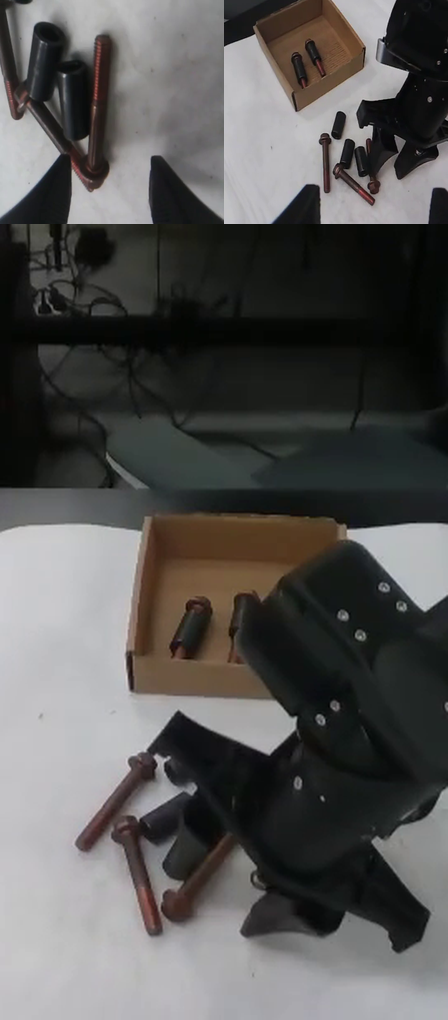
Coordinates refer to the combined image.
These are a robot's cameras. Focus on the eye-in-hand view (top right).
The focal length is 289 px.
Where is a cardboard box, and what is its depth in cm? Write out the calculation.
Pixel: (356, 56)
Endpoints: (273, 69), (350, 25)
Apparent span = sqrt((350 - 273)^2 + (69 - 25)^2) = 89 px
Actual span ≈ 14.4 cm
Distance from the camera = focal length * actual span / apparent span = 289 * 14.4 / 89 = 46.8 cm
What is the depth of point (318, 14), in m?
0.54
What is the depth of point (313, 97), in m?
0.43
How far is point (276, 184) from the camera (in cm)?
37.1
